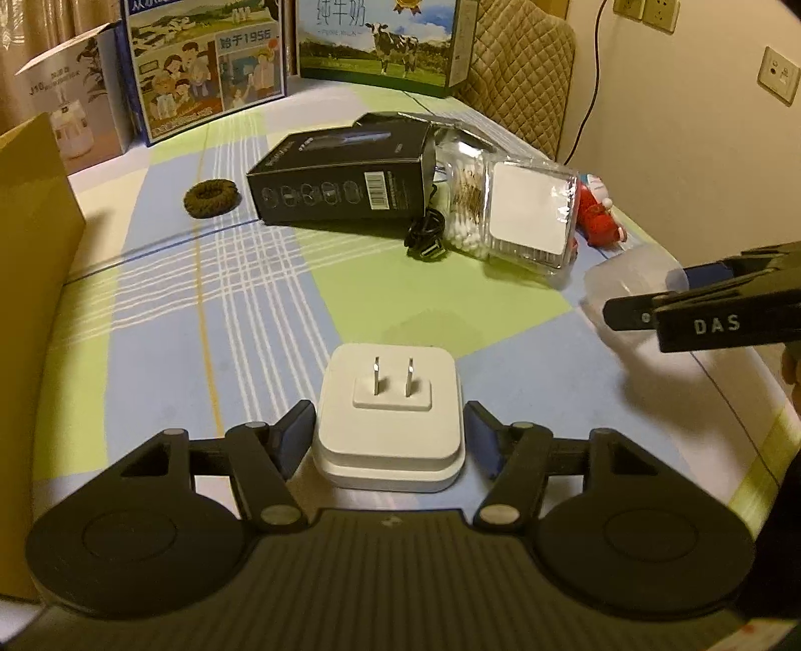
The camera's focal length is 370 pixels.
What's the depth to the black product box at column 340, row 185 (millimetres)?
I'd say 236 mm.
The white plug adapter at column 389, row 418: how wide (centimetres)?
I'd put it at 5.7 cm.
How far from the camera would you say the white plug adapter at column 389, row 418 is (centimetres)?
Somewhere near 14.0 cm.
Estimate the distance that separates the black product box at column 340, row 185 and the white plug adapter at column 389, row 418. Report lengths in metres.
roughly 0.162 m
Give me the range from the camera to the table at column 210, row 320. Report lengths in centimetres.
The camera is 21.0 cm from the table at column 210, row 320.
